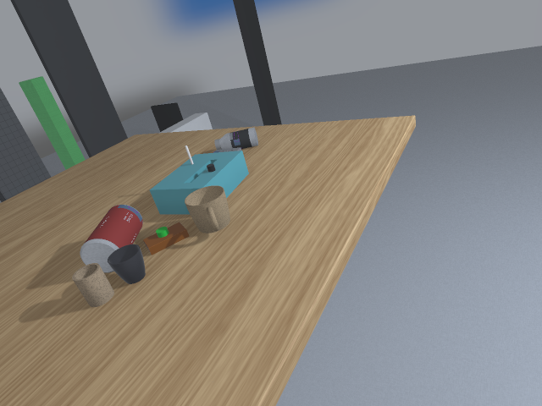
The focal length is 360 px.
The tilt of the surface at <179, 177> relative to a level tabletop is 0 deg.
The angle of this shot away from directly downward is 63 deg.
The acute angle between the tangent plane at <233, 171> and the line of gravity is 0 deg.
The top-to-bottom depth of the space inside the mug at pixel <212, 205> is 5.8 cm.
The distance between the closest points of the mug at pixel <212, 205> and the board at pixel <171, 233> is 1.8 cm.
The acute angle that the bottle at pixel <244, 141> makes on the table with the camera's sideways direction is 1 deg.
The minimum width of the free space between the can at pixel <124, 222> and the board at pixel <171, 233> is 1.5 cm.
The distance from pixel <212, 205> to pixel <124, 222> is 15.9 cm.
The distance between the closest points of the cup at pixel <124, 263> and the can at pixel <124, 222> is 1.1 cm.
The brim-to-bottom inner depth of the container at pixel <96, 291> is 4.5 cm.
